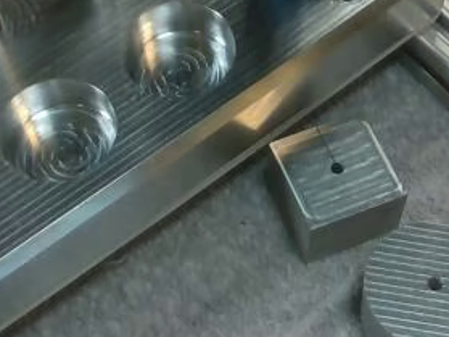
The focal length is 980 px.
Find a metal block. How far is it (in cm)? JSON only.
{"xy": [340, 192], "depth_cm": 35.6}
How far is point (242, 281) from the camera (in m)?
0.374
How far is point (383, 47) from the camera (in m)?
0.382
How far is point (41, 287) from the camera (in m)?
0.338
